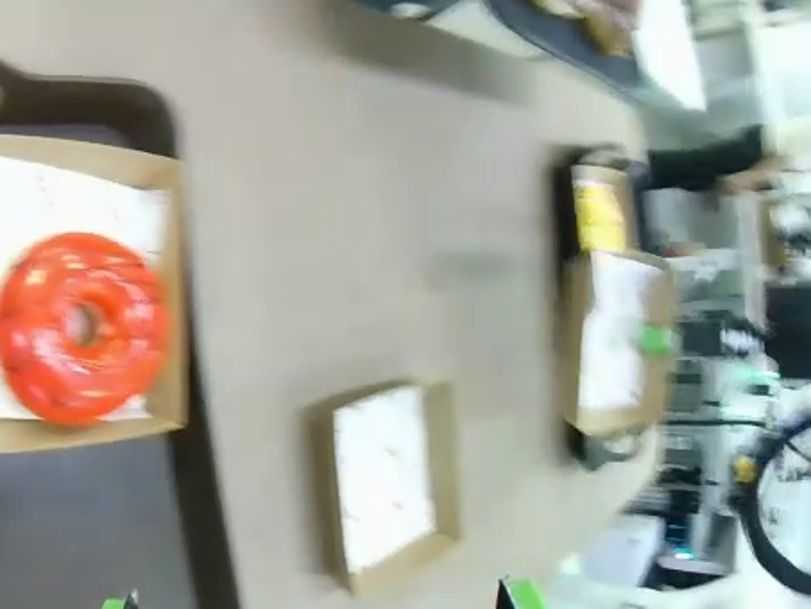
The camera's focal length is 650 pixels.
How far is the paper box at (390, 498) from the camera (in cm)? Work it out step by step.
True span ≈ 15.7 cm
Endpoints: (379, 385), (399, 583)
Span in pixels = √((399 − 379)² + (583 − 385)²) = 199 px
Depth = focal length × true span / span in pixels = 650 × 15.7 / 199 = 51.3 cm
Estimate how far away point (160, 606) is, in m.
0.37
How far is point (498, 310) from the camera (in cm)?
63.2
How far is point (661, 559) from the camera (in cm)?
227.4
